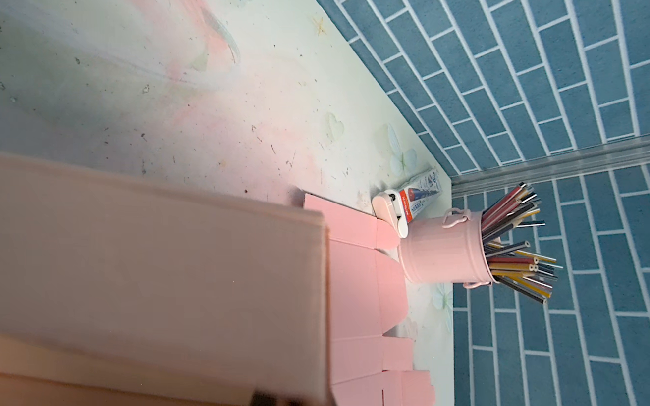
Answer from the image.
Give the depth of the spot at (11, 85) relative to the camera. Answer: about 17.9 centimetres
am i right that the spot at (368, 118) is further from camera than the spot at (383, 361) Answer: yep
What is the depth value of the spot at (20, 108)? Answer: about 18.1 centimetres
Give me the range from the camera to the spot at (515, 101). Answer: about 61.1 centimetres
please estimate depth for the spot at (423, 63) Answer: about 57.2 centimetres
